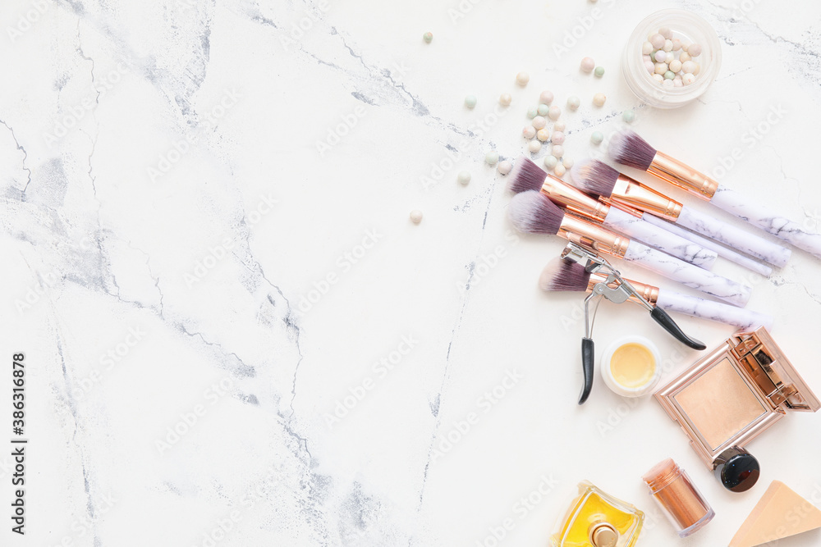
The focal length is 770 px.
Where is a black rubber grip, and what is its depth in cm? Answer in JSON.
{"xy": [587, 367], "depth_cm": 48.5}
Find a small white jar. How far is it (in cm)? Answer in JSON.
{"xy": [631, 366], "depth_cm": 49.6}
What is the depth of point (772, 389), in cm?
48.5
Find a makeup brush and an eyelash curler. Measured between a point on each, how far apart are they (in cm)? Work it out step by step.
Makeup brush: at (617, 246), depth ≈ 48.9 cm
Eyelash curler: at (617, 297), depth ≈ 48.0 cm
Difference across the image ≈ 3.2 cm
Depth difference = 48.9 − 48.0 = 0.9 cm
Total distance = √(difference across the image² + depth difference²) = √(3.2² + 0.9²) = 3.3 cm
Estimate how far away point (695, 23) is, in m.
0.495
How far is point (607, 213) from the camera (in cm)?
49.1
